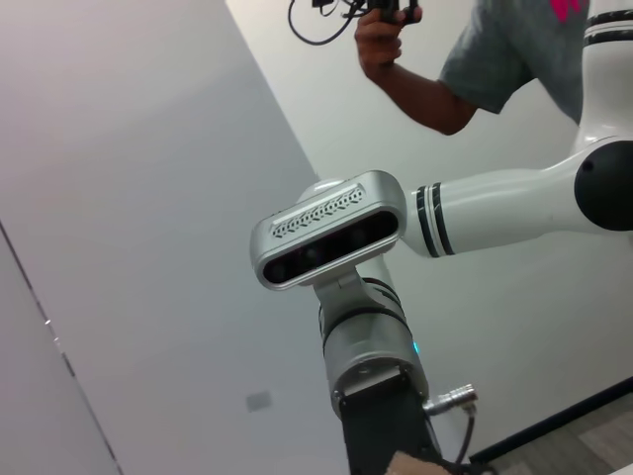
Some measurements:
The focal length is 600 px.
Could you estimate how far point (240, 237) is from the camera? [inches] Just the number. 32.6
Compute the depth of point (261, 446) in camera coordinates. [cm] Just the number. 81.7
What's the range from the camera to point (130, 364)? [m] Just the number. 0.838
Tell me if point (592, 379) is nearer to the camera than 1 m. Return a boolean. False
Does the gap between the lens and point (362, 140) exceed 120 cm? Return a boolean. True
